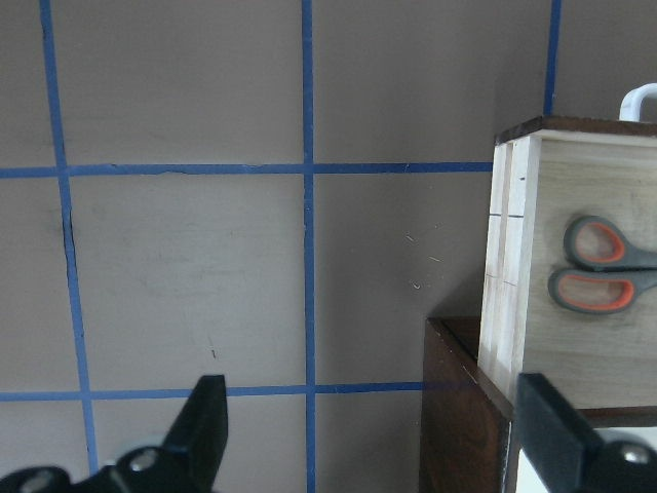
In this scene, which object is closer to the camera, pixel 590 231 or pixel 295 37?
pixel 590 231

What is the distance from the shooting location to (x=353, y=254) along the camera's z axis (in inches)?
19.28

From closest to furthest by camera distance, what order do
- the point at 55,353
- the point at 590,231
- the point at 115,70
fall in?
the point at 590,231
the point at 115,70
the point at 55,353

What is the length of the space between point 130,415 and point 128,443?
0.029 metres

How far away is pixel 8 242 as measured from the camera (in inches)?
18.67

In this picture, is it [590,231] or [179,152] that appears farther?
[179,152]

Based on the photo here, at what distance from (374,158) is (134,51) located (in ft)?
0.828

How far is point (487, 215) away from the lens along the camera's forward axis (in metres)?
0.491

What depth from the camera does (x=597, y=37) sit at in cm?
47.1

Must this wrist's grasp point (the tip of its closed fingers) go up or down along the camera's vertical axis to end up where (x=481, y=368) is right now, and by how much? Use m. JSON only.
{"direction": "down", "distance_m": 0.046}

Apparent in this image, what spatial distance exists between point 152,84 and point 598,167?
0.404 m

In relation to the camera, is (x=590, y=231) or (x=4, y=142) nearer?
(x=590, y=231)

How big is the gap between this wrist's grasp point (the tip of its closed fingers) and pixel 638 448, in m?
0.078

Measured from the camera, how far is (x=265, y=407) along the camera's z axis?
50.8cm

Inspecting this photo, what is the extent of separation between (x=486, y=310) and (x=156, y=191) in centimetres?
33.1

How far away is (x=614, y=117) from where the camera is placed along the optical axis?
18.98 inches

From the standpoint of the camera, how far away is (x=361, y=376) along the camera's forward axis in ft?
1.669

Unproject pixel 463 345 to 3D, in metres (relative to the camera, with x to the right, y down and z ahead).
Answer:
(0.122, 0.094, 0.443)

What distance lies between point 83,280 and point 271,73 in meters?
0.281

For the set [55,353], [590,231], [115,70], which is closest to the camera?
[590,231]

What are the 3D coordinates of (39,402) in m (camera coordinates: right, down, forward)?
(-0.307, 0.164, 0.495)

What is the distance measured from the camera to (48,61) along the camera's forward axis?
451mm

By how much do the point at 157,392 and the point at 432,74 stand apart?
0.432 meters

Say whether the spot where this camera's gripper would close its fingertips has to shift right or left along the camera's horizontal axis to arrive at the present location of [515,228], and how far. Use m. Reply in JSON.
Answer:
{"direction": "right", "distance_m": 0.124}

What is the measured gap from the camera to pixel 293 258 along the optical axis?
0.487 metres

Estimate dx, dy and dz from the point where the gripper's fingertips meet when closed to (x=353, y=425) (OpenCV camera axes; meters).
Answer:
(0.010, 0.138, 0.355)

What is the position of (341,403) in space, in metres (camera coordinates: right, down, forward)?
(0.009, 0.170, 0.512)
